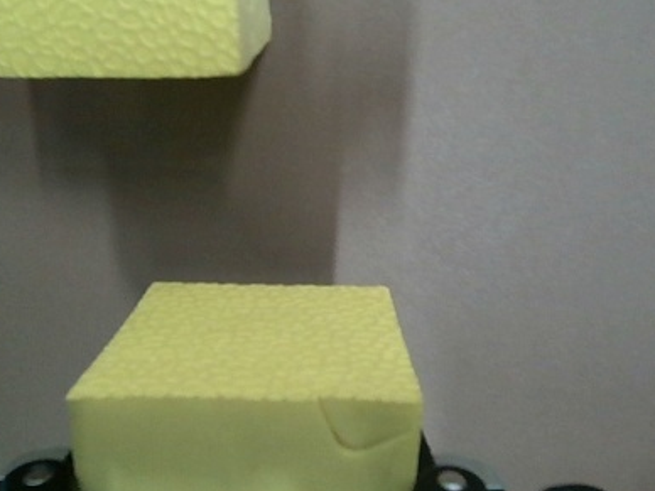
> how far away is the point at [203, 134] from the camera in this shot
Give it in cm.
Approximately 19.7 centimeters.
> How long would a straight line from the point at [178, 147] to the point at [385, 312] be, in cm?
Approximately 9.1 centimeters.
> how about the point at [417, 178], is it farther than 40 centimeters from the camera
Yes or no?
No.
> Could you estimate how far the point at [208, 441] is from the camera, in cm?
Approximately 11.2 centimeters.
